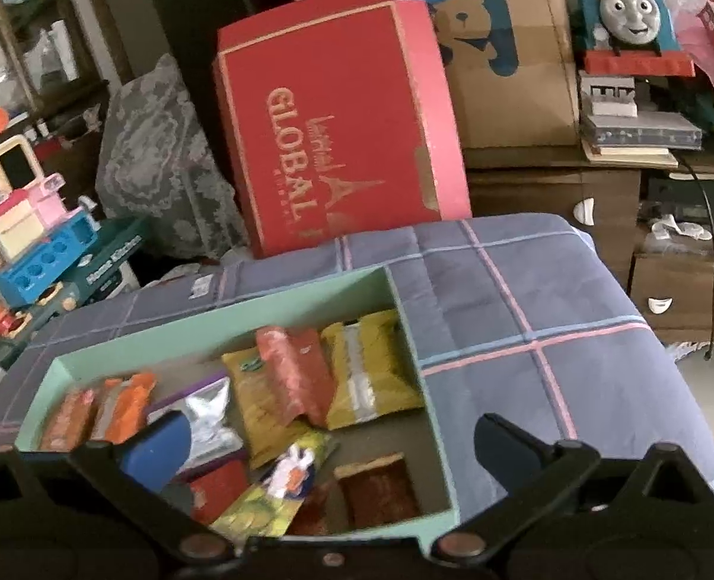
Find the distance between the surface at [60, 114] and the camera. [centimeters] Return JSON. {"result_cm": 111.9}
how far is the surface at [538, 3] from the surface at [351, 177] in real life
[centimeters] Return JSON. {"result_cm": 38.8}
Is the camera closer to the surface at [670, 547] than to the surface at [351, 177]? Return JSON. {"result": true}
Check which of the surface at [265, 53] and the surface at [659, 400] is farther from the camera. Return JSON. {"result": "surface at [265, 53]"}
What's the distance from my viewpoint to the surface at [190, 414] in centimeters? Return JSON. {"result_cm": 32.8}
